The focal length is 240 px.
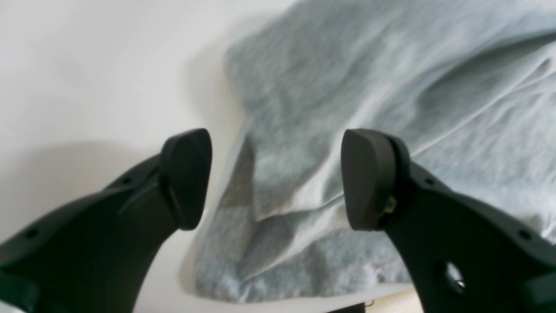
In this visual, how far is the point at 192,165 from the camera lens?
9.1 cm

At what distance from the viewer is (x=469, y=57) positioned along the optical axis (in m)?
0.17

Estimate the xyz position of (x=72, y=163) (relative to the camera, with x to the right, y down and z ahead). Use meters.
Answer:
(-0.147, 0.003, 0.163)

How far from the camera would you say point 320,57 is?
0.16m

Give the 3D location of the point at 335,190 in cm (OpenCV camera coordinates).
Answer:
(4.2, 2.5, 18.7)

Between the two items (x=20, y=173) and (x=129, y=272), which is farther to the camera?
(x=20, y=173)

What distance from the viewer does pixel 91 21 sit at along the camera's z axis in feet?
0.48

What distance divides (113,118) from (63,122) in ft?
0.11

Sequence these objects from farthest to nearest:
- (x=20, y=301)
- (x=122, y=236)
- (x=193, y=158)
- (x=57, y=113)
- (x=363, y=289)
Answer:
1. (x=363, y=289)
2. (x=57, y=113)
3. (x=193, y=158)
4. (x=122, y=236)
5. (x=20, y=301)

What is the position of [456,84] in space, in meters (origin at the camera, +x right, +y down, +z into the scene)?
(0.131, -0.056, 0.177)

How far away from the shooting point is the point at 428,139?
0.18 meters

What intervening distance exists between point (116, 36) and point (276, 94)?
4.32 inches

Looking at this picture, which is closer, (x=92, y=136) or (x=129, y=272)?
(x=129, y=272)

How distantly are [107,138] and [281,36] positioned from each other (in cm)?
13.9

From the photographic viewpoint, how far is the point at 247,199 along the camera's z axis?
18.1 cm

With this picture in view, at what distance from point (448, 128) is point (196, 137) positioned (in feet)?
0.60

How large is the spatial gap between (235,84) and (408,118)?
0.431 ft

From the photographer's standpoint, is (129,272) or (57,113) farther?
(57,113)

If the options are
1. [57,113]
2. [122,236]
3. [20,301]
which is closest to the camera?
[20,301]

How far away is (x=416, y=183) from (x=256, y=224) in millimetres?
137

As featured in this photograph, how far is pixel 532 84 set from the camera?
0.622ft

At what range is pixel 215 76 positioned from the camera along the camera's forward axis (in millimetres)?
162

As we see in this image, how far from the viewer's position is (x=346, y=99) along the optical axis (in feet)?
0.56
